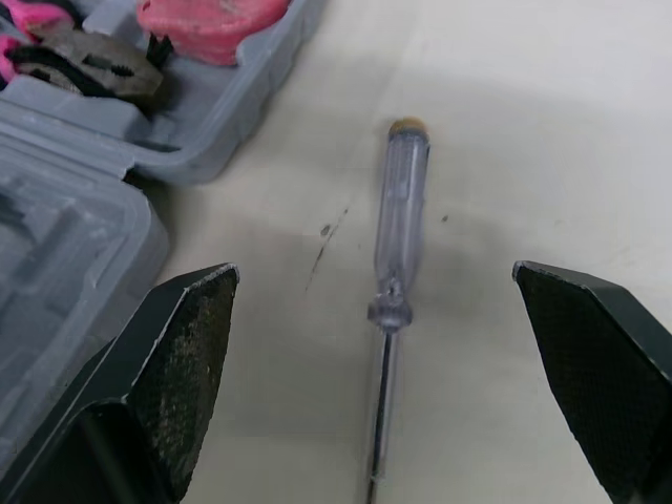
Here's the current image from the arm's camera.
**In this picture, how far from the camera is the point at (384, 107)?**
About 15.2 cm.

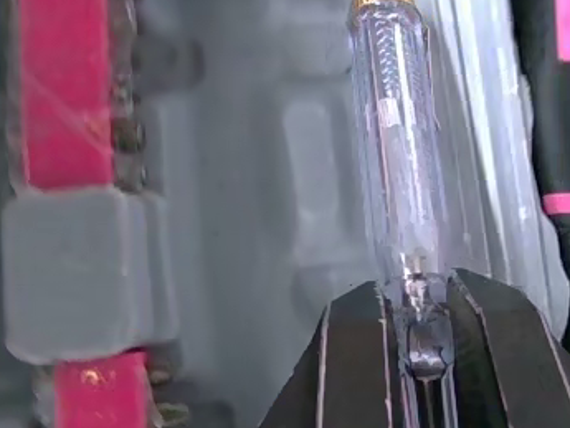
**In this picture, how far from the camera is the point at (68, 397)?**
About 11.6 cm.

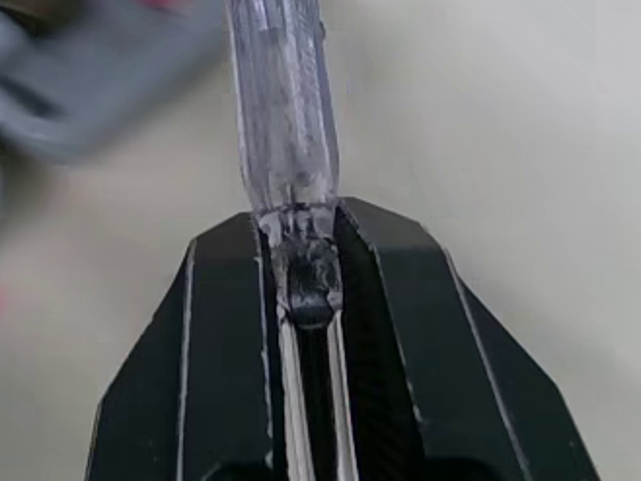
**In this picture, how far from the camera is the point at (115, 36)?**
About 18.0 cm.

